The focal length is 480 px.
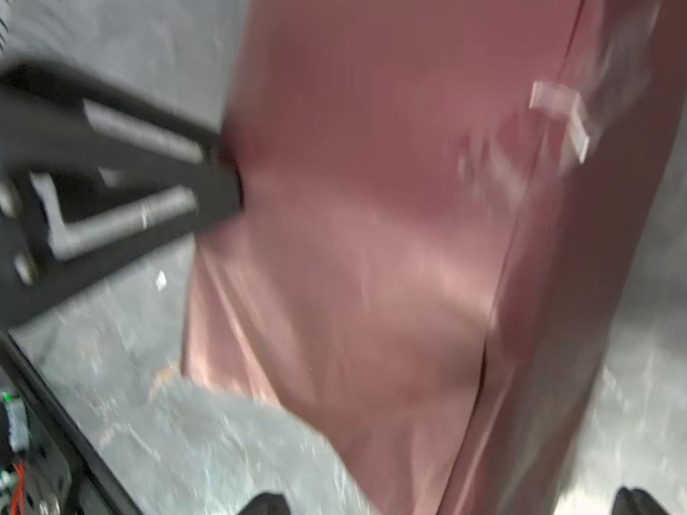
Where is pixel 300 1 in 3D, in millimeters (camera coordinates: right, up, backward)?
(-13, 82, -168)

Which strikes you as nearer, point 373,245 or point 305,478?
point 373,245

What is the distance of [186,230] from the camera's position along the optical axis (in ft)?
0.610

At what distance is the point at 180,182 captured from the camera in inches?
6.98

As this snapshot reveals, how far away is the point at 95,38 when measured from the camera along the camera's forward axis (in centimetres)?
44.6

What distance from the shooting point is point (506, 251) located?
0.111m

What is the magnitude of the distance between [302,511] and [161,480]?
4.95 inches

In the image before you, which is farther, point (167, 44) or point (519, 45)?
point (167, 44)

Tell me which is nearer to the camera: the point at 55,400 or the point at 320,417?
the point at 320,417

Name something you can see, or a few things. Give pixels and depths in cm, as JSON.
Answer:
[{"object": "tape strip", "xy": [560, 109], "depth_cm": 10.1}]

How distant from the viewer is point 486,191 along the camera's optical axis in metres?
0.114

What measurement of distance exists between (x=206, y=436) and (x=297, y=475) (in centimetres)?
7.9

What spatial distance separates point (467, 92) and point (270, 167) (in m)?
0.082

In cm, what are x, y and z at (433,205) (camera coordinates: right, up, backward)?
(2.5, 1.3, -12.6)

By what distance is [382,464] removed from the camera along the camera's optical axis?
0.152 meters

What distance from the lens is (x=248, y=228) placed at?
189 millimetres

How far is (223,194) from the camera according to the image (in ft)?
0.607

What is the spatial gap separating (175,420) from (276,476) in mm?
95
